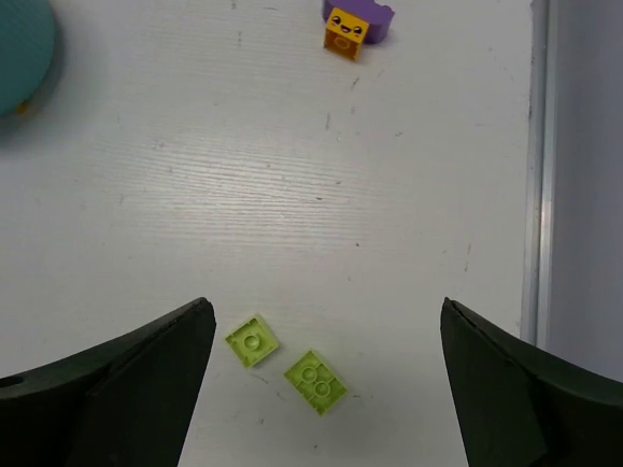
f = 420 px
Hey, is the yellow-orange lego near (345,29) within 0.6 metres of your fingertips right now? Yep.
